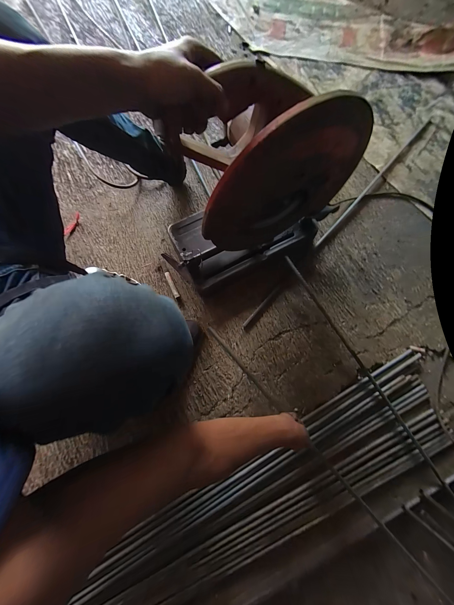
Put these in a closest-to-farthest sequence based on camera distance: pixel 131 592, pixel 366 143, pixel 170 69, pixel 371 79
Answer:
pixel 170 69, pixel 366 143, pixel 131 592, pixel 371 79

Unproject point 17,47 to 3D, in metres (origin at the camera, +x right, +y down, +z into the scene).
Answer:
(-0.218, -0.266, 0.213)

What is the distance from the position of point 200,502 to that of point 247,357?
1.356 ft

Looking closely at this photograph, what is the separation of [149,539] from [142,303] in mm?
763

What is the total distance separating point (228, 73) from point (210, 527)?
970 mm

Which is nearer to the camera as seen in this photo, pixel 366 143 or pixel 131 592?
pixel 366 143

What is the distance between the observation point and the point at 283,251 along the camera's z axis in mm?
672

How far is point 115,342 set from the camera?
0.125 metres

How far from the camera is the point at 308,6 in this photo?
3.272 feet

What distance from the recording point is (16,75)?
0.228 m

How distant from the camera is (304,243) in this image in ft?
2.265

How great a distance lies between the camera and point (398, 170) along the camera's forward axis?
0.824 m

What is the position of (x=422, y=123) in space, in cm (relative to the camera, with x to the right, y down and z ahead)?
(83.6, -76.6, 87.2)

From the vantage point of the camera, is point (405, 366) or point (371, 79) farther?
point (371, 79)

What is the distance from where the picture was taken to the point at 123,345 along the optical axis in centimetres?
12.8

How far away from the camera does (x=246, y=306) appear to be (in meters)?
0.729

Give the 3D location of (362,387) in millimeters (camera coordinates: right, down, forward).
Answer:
(428, 267, 646)

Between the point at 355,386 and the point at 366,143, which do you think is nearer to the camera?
the point at 366,143

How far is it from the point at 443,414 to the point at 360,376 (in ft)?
0.949

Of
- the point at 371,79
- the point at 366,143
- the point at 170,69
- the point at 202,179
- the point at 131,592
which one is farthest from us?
the point at 371,79

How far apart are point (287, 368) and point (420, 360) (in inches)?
18.34

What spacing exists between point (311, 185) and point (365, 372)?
0.589 m

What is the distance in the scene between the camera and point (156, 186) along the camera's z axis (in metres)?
0.800
